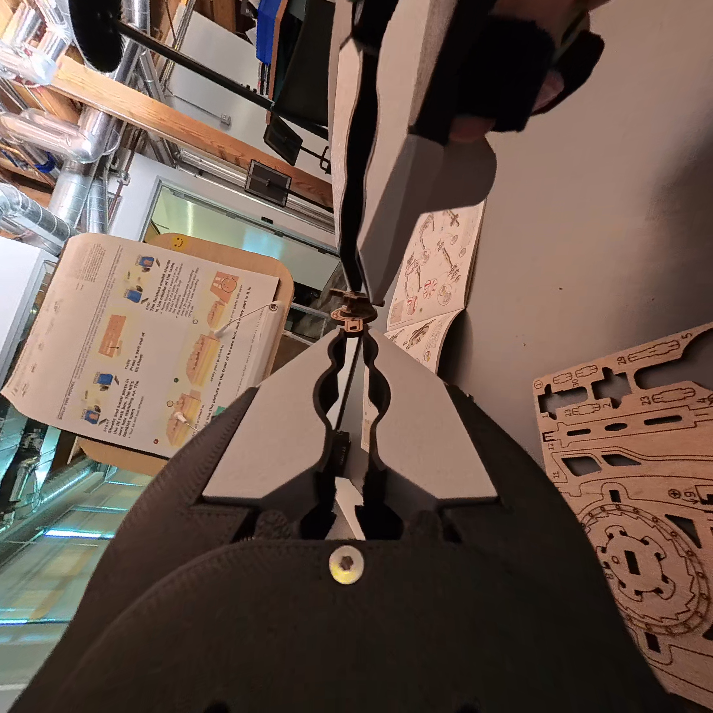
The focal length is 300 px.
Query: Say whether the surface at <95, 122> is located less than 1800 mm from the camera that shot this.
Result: No
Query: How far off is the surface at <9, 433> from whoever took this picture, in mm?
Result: Around 2758 mm
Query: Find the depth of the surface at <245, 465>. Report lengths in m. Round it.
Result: Around 0.07 m
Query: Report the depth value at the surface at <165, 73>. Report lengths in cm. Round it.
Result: Around 385 cm
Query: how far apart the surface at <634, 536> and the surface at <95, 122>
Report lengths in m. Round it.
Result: Around 3.79 m
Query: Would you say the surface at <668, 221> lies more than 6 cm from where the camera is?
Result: Yes
